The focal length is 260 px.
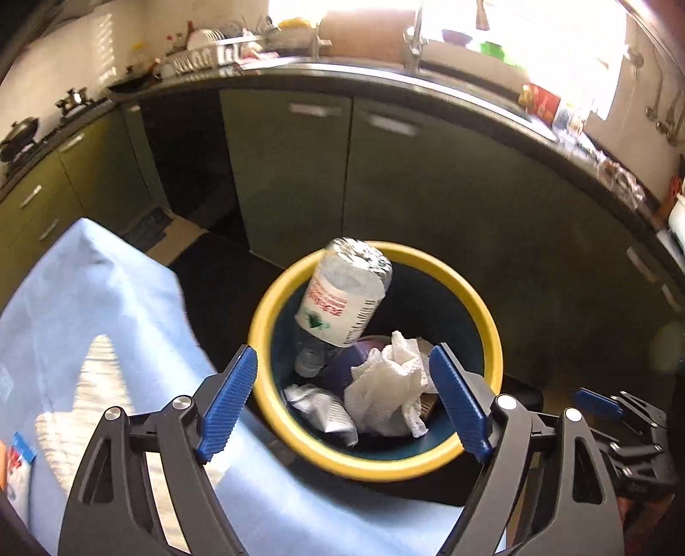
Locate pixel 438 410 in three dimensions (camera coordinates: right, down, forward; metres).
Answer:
(0.112, 0.145, 0.257)

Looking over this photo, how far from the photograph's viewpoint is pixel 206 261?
1.07 meters

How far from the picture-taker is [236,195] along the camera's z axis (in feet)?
2.67

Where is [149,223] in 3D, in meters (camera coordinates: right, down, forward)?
(-1.101, -0.344, 1.212)

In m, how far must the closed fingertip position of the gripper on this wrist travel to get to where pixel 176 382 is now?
0.11

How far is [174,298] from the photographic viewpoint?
279 millimetres

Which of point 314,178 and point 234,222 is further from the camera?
point 234,222

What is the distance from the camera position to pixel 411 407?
24.2cm

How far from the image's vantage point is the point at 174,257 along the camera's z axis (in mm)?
1087

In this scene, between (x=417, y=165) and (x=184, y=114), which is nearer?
(x=417, y=165)

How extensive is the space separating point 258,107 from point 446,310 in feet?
1.96

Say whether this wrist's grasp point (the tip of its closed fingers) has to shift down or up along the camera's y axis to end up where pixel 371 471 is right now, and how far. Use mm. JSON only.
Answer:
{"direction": "down", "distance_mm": 100}

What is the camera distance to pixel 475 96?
550mm

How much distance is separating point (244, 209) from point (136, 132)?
781mm

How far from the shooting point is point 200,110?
0.59 metres

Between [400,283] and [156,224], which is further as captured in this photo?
[156,224]

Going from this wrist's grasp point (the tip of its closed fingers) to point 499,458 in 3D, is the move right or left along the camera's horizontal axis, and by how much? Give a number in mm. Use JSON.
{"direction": "right", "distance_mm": 41}

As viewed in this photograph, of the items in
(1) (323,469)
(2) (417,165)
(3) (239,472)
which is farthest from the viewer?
(2) (417,165)

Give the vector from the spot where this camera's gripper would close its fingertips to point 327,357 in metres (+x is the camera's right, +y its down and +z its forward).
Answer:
(-0.013, 0.048, 0.149)

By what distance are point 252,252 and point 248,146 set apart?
0.51m

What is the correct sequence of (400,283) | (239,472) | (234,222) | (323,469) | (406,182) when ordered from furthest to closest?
(234,222) → (406,182) → (400,283) → (323,469) → (239,472)

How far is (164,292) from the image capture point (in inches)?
10.52

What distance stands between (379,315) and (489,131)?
0.35 m

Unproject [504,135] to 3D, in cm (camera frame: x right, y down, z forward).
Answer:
(27.2, -24.2, 32.2)

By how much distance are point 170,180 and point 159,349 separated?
1.15m

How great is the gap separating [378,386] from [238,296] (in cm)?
83.8

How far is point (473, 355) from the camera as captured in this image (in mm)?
243
